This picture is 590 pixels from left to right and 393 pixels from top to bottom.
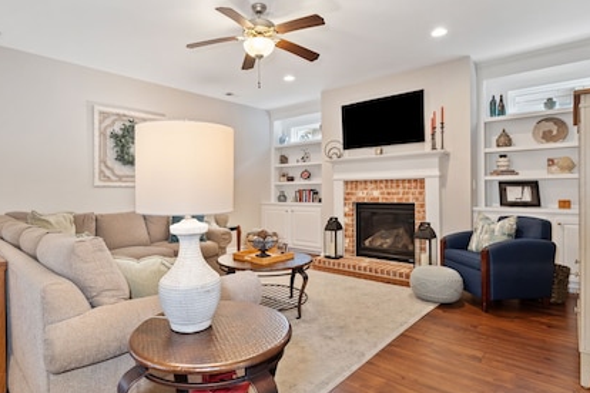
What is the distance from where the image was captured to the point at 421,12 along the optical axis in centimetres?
312

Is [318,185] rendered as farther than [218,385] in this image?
Yes

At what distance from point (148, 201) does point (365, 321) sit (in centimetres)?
232

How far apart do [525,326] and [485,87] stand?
2857 millimetres

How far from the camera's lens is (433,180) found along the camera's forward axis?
14.9 feet

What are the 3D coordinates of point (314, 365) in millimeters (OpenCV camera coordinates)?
(108, 1031, 2263)

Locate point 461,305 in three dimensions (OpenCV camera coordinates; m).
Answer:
(1.51, 1.00, 3.45)

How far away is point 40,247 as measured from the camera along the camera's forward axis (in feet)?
5.42

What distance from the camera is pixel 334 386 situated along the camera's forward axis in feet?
6.68

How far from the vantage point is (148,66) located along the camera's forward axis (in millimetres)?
4258

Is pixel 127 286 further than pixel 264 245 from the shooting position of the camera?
No

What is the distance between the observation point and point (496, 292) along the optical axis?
325 cm

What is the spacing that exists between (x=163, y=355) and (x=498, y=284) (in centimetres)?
306

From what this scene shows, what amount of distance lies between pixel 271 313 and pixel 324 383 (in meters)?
0.92

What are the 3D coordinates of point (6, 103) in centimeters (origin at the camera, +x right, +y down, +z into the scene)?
(-300, -97, 357)

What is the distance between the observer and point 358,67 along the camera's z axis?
453cm

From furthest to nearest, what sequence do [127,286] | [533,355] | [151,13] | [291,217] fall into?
1. [291,217]
2. [151,13]
3. [533,355]
4. [127,286]

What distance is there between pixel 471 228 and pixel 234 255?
2812 mm

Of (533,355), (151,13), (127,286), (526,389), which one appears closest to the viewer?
(127,286)

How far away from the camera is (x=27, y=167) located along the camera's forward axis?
3.75 meters

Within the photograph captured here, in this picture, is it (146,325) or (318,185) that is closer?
(146,325)

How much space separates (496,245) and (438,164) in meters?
1.50

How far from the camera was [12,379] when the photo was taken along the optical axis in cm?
175
